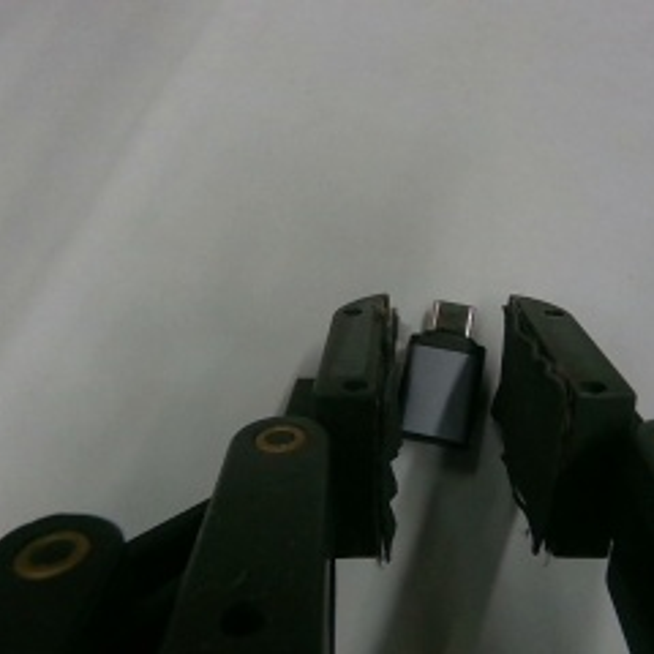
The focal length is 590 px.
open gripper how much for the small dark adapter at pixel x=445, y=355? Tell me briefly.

The small dark adapter at pixel x=445, y=355: about 0.5 inches.

